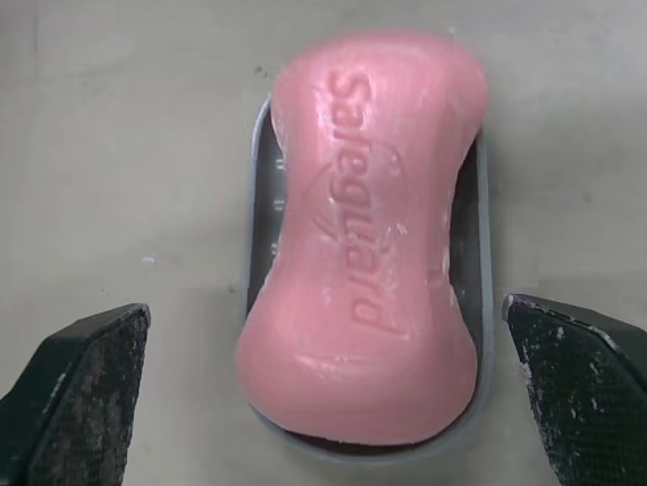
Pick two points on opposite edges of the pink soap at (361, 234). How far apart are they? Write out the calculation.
Actual size ~ 7.8 cm
Opposite edges: (354, 442), (368, 36)
Size in pixels = sqrt((368 - 354)**2 + (442 - 36)**2) = 406 px
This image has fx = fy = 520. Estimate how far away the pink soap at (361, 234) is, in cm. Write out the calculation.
Depth = focal length * actual size / size in pixels = 520 * 7.8 / 406 = 10.0 cm
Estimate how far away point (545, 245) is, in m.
0.11
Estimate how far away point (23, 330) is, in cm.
13.5
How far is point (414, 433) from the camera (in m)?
0.09
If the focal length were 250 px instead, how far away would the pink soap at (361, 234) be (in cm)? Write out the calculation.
Depth = focal length * actual size / size in pixels = 250 * 7.8 / 406 = 4.8 cm
